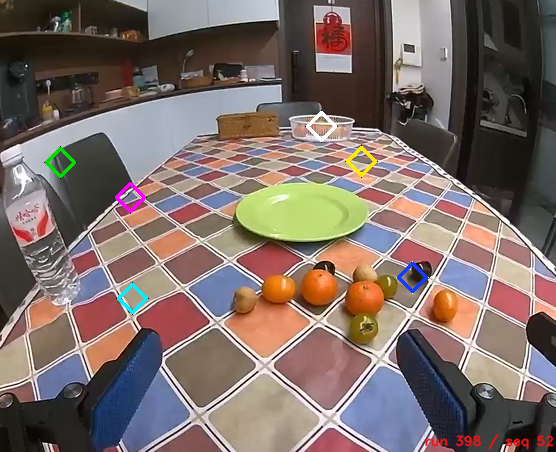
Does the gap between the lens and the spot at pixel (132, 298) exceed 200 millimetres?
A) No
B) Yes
B
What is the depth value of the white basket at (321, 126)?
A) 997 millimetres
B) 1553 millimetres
A
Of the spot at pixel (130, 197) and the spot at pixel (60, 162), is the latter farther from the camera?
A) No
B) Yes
B
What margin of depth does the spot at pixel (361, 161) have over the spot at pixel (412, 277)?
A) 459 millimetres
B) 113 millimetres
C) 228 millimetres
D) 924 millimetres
A
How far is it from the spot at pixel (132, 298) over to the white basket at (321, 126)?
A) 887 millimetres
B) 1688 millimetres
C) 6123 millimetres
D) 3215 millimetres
A
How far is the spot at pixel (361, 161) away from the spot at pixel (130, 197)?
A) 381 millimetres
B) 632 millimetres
B
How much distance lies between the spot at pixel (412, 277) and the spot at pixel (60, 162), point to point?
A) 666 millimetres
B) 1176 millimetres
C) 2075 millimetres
B
